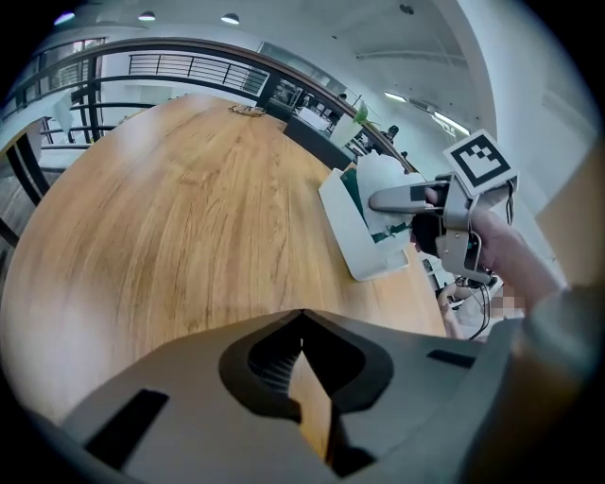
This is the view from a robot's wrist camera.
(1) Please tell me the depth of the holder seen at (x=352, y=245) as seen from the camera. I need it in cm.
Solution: about 21.5 centimetres
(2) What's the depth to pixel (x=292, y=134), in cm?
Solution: about 39.9 centimetres
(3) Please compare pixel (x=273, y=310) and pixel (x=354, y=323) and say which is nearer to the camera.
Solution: pixel (x=354, y=323)
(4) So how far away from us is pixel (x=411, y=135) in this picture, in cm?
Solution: about 308.1 centimetres
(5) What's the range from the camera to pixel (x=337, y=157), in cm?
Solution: about 40.3 centimetres
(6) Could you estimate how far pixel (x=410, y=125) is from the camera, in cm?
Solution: about 290.7 centimetres
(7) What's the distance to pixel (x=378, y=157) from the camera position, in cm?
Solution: about 20.9 centimetres
